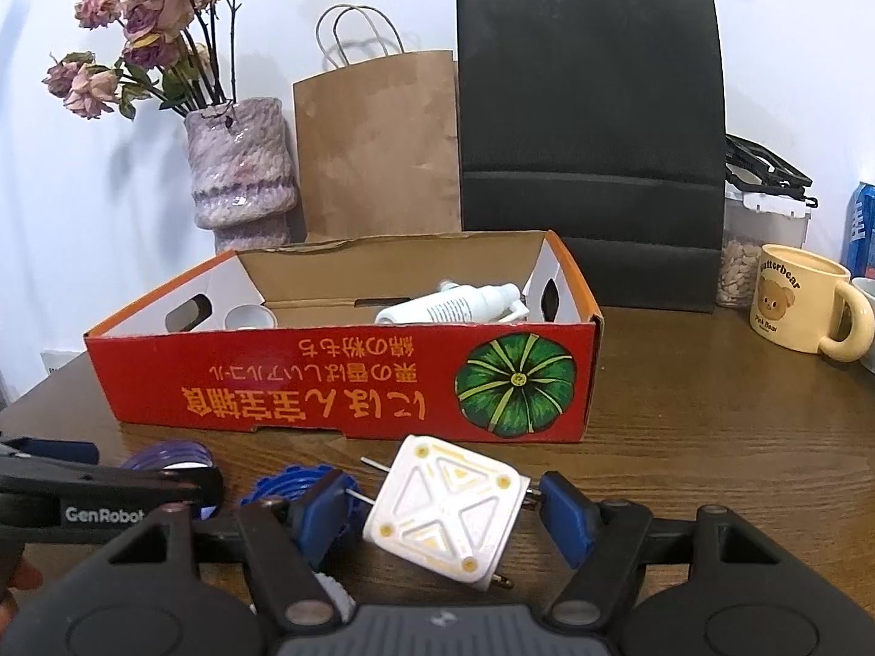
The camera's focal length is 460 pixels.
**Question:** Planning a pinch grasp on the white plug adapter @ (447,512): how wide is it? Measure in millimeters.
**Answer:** It measures about 38mm.

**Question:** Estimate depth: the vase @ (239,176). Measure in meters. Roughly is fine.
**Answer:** 0.44m from the camera.

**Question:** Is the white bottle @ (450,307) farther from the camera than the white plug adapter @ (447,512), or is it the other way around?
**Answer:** The farther one is the white bottle.

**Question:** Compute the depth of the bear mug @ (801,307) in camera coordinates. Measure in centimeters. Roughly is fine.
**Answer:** Its depth is about 30cm.

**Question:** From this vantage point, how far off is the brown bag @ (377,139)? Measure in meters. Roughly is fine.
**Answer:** Around 0.44m.

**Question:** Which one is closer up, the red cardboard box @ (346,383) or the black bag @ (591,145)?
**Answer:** The red cardboard box is closer to the camera.

